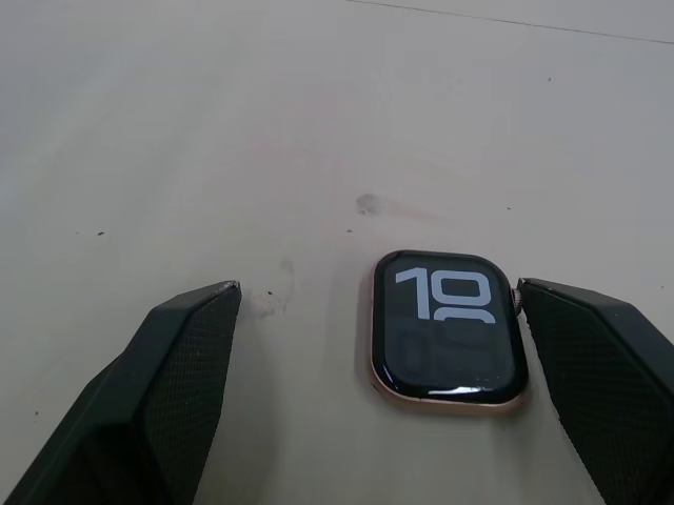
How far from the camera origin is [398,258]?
110 mm

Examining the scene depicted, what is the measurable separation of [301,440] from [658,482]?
0.061m

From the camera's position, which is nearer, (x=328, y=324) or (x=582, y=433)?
(x=582, y=433)

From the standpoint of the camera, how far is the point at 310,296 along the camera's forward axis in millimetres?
108

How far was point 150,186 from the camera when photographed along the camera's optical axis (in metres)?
0.128

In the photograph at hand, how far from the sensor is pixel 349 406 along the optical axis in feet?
0.297

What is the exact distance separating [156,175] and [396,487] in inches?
4.38

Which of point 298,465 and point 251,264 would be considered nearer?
point 298,465

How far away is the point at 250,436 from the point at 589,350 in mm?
68

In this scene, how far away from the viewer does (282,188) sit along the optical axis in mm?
131

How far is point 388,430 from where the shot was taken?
0.088 m

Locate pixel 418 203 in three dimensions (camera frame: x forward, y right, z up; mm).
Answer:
(131, 25, 14)

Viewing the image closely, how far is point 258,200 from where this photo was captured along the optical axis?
12.8cm

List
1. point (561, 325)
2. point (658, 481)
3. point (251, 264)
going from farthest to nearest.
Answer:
point (251, 264)
point (561, 325)
point (658, 481)

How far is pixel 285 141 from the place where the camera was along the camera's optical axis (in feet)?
0.477

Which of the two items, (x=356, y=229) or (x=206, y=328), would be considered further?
(x=356, y=229)

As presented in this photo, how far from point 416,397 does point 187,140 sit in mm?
111

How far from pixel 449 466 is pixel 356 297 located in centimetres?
4.4

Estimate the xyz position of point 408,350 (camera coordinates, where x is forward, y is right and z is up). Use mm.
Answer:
(94, 16, -23)

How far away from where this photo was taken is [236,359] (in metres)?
0.097

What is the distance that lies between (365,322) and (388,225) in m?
0.034

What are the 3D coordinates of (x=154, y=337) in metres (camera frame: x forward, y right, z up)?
(0.066, -0.030, -0.014)

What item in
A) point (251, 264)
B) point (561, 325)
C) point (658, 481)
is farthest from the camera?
point (251, 264)
